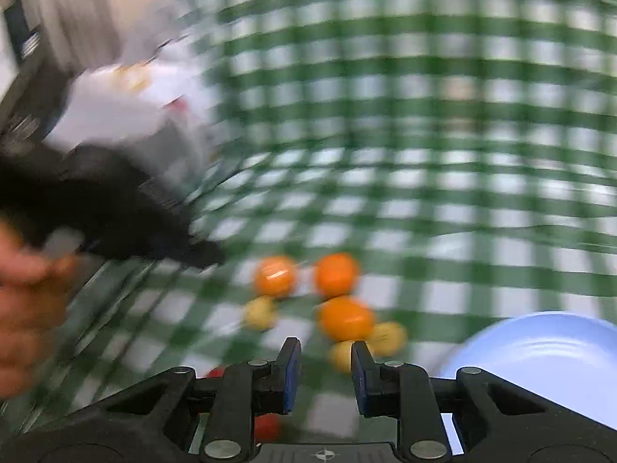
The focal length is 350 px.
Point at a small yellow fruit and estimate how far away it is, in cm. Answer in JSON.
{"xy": [260, 314], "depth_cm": 27.9}
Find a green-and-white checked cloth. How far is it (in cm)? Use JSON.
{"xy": [488, 126], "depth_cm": 41.3}
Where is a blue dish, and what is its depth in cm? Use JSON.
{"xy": [582, 362], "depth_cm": 19.1}
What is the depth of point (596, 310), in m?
0.218
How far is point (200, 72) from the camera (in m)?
0.451
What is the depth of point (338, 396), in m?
0.228
